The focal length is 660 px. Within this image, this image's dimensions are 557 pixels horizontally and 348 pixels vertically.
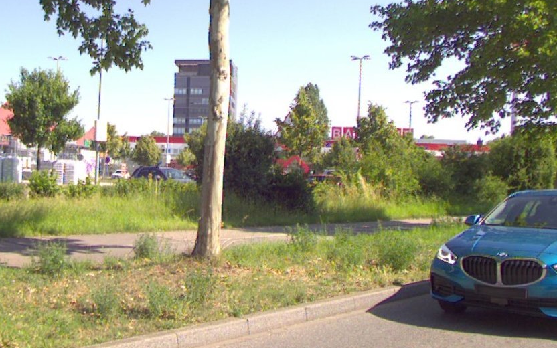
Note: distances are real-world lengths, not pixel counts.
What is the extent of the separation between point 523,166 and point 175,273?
113 feet

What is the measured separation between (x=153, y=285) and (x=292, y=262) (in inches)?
127

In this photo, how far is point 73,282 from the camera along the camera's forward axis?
7.60 m

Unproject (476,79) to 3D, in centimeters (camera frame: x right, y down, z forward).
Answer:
(569, -270, 2171)

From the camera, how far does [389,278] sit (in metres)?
9.32

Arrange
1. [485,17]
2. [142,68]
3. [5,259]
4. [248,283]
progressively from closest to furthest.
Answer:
[248,283]
[5,259]
[142,68]
[485,17]

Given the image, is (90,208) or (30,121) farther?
(30,121)

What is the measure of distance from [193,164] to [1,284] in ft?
50.0

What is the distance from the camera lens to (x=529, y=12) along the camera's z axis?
56.7ft

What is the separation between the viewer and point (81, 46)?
39.0 feet

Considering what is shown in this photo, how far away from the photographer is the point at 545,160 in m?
40.0

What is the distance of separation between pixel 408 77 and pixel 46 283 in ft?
56.1

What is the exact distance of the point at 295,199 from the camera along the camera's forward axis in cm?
2338

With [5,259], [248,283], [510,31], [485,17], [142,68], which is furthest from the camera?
[485,17]

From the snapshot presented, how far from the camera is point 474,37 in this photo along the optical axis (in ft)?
61.8

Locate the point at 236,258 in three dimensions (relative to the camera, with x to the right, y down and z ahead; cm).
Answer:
(-61, 117, 960)

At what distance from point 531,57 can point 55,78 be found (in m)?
28.1

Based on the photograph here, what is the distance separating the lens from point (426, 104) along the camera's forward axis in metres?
23.2

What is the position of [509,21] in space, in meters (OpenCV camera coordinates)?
(5.70, -3.73, 18.85)

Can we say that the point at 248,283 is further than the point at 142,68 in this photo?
No

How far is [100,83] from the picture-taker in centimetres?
3938

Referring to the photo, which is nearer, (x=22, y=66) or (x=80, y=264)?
(x=80, y=264)

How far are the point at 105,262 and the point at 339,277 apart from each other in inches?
134
